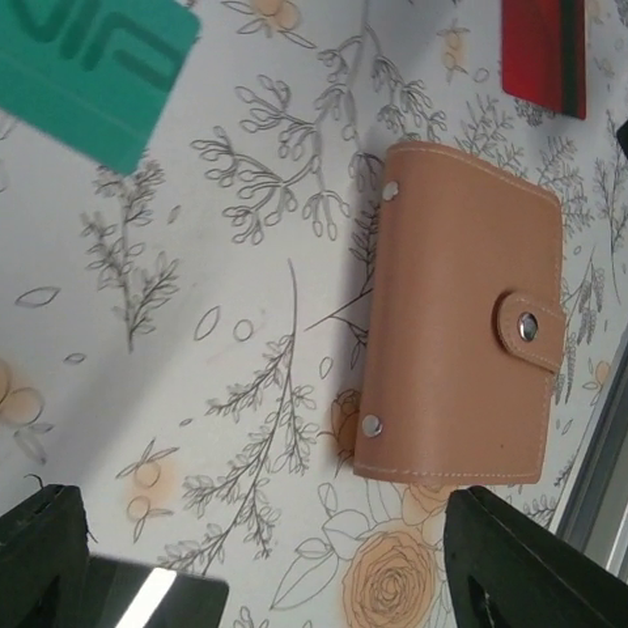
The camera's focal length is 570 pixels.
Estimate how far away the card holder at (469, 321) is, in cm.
18.2
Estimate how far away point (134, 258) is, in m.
0.151
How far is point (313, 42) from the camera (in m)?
0.181
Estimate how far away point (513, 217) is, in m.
0.192
